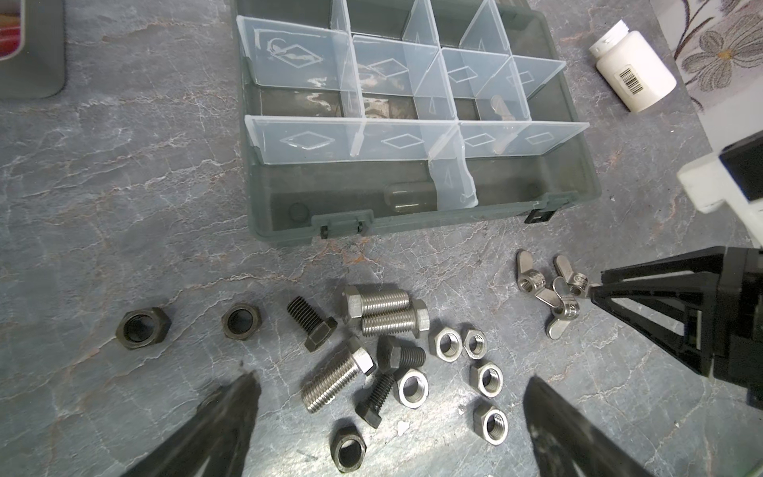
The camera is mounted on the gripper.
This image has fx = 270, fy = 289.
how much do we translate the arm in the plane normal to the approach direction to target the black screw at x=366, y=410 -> left 0.014 metres and down 0.087 metres
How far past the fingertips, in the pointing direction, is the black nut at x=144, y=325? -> about 0.058 metres
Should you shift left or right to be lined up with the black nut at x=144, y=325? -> left
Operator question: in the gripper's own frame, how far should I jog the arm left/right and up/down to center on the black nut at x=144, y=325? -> left 0.147 metres and down 0.029 metres
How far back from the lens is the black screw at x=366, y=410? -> about 0.176 metres
